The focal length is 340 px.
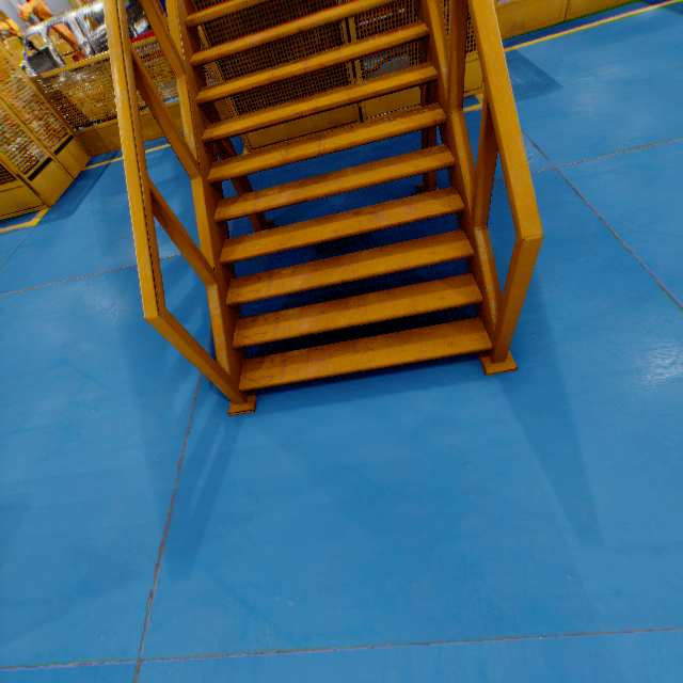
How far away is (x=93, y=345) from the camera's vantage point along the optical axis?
3.83 metres

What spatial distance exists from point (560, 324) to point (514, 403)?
82cm

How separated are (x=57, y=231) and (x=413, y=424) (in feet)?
22.2

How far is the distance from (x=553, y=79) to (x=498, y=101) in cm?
497

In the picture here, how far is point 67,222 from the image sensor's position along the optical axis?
5910 mm

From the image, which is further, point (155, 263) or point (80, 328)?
point (80, 328)

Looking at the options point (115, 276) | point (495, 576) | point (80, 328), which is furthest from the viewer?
point (115, 276)

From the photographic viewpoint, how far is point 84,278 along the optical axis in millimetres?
4715

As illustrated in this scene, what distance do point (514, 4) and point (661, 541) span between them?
8.40m

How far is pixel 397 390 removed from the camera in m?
2.70

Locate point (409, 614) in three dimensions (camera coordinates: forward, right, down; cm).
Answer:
(189, 38, 151)

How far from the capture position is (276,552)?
2.21 metres

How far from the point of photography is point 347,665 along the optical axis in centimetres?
182

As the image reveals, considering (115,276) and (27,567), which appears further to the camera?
(115,276)

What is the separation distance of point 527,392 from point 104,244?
5.90 m

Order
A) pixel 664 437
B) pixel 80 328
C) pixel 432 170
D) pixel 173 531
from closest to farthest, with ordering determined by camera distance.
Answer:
pixel 664 437 → pixel 173 531 → pixel 432 170 → pixel 80 328

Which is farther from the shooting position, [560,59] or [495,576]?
[560,59]

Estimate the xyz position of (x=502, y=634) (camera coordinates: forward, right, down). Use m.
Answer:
(1.77, 0.83, 1.52)

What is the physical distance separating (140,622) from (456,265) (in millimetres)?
3677

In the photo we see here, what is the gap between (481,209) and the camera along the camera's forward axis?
2359 millimetres

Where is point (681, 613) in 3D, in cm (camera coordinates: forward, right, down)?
(167, 167, 133)

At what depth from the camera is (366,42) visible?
2867mm

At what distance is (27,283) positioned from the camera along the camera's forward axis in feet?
16.3
